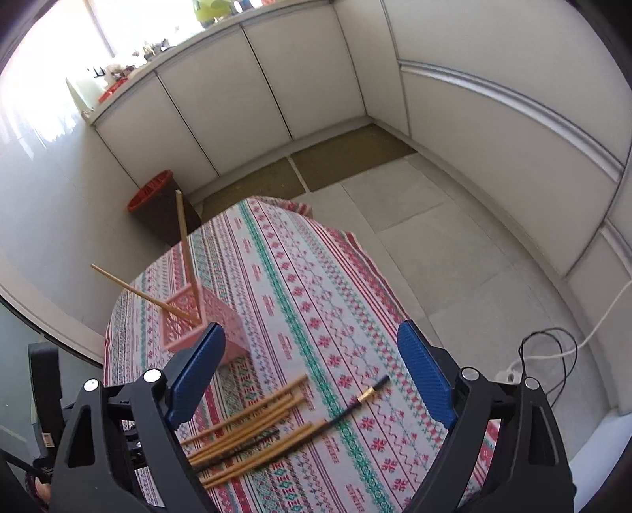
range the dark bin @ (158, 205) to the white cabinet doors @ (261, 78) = 68.9cm
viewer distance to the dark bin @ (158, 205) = 83.2cm
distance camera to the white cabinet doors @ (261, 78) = 81.6cm
